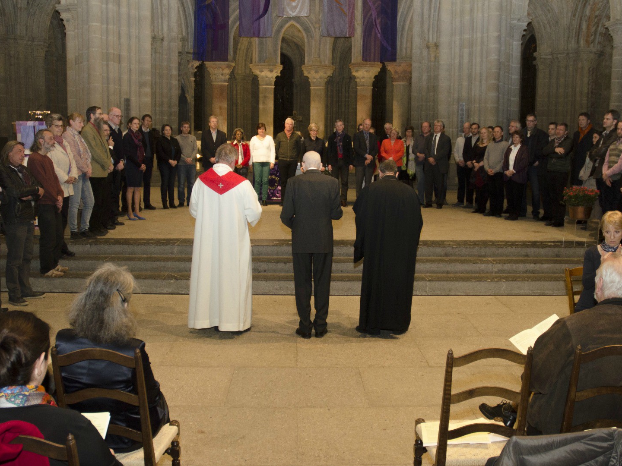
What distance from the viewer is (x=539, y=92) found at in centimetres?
2039

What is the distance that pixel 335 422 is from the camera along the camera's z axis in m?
4.22

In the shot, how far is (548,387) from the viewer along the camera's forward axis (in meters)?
3.02

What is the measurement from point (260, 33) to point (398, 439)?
45.8 feet

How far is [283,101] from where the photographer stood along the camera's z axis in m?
29.9

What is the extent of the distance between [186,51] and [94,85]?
9850mm

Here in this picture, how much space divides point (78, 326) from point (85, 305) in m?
0.10

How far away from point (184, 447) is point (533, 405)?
1.96m

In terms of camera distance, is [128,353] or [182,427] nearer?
[128,353]

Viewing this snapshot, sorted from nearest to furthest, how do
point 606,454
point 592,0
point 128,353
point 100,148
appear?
point 606,454, point 128,353, point 100,148, point 592,0

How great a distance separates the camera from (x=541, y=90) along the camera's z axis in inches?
800

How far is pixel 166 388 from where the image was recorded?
4.79m

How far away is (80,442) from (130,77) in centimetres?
1198

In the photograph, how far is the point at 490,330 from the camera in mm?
6172

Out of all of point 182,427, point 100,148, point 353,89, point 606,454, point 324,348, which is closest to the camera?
point 606,454

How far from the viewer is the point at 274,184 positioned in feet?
42.1

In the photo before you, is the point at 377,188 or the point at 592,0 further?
the point at 592,0

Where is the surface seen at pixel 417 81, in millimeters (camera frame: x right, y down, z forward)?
(3009, -4275, 19049)

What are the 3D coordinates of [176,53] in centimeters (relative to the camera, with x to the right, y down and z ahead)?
(-358, -479, 1814)

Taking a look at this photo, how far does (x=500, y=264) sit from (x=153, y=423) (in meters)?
5.72

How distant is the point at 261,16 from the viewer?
1632 cm

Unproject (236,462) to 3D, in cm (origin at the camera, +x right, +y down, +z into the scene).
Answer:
(-41, 125, 371)

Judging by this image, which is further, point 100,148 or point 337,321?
point 100,148
